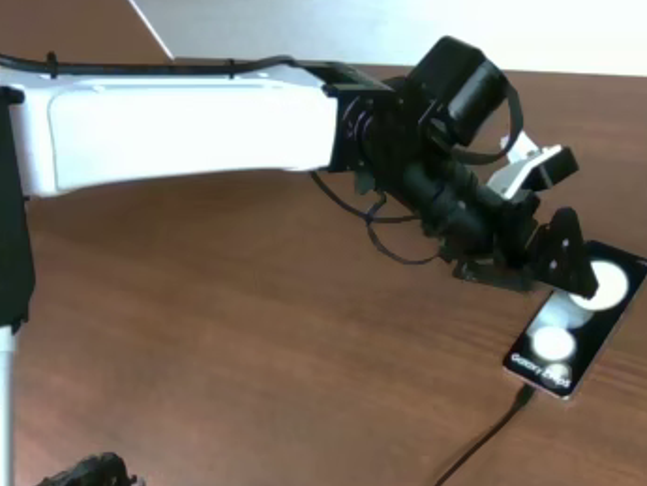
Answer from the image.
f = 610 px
**Depth of pixel <466, 77> from the viewer in cm?**
44.2cm

**I need the actual distance from pixel <169, 55> to pixel <109, 132>, not the on-screen one. Answer in cm.**
95.1cm

**Work out how far pixel <400, 434> is from the camera's viewpoint. Answer in cm.**
53.9cm

**Which lies at the greater depth: pixel <479, 246> or pixel <109, 132>?**
pixel <479, 246>

**How far does pixel <479, 246> sit from pixel <158, 393> in cm?**
40.0cm

**Let me know the depth of pixel <169, 55>. Answer in cm.**
122.2cm

**What's the camera depth reading for pixel <554, 92> in cm?**
75.3cm

